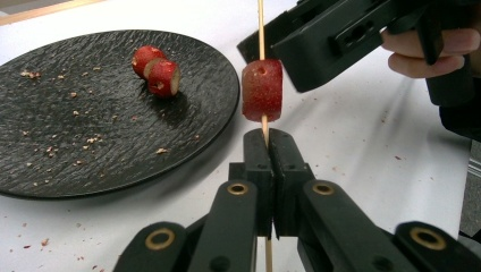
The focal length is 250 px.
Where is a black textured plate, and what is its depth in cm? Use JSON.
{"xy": [82, 141], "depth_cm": 17.5}
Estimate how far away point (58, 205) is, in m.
0.153
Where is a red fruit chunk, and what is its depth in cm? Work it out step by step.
Position in the image: (262, 70)
Edges: (243, 90), (281, 90)
Apparent span = 281 - 243 = 38 px
Physical span ~ 1.6 cm
Depth = focal length * physical span / apparent span = 250 * 1.6 / 38 = 10.5 cm
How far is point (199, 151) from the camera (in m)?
0.160
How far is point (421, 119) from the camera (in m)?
0.227
